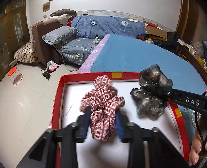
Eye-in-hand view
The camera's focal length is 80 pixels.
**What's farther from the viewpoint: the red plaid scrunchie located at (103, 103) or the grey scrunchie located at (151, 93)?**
the grey scrunchie

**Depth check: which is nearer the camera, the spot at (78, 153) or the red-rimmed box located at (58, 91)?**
the spot at (78, 153)

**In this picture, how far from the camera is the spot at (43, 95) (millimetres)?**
roughly 1018 millimetres

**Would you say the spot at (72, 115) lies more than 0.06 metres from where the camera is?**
yep

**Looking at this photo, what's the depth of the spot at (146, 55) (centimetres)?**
roughly 34.5 centimetres

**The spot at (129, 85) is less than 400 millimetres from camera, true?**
yep

